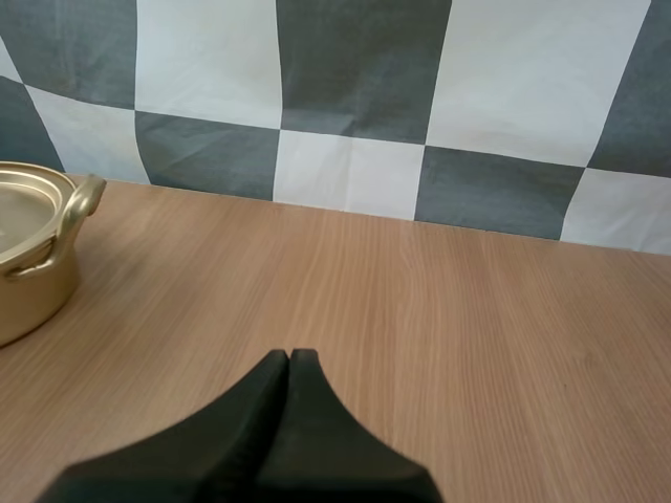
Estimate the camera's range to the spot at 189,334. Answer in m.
The camera is 0.287 m from the spot at 189,334.
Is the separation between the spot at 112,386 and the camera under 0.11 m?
nope
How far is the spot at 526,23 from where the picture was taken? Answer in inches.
Its depth is about 13.7 in.
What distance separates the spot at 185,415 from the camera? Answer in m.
About 0.236 m.
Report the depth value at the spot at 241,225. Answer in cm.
Its depth is about 40.9 cm.
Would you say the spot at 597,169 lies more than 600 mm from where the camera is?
nope
